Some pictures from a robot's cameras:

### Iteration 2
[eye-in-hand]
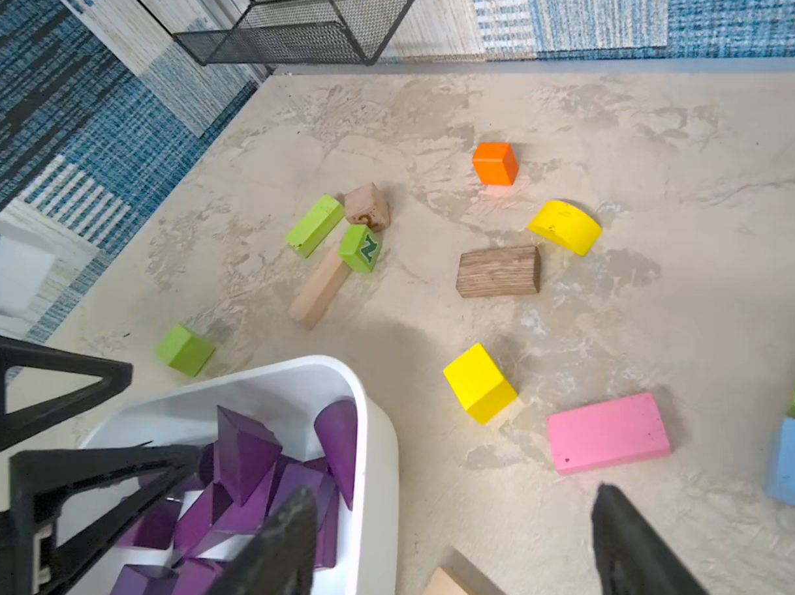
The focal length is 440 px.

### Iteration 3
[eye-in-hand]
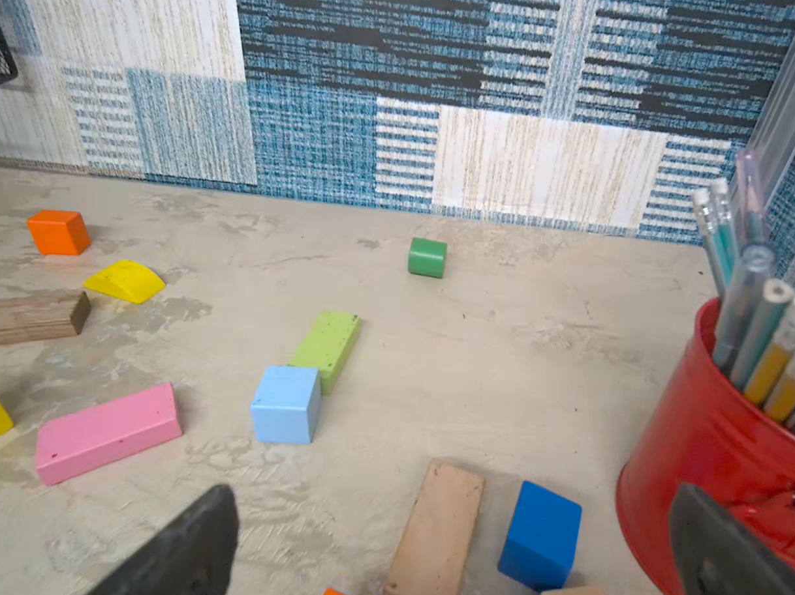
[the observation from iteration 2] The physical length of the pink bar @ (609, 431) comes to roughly 0.06 metres.
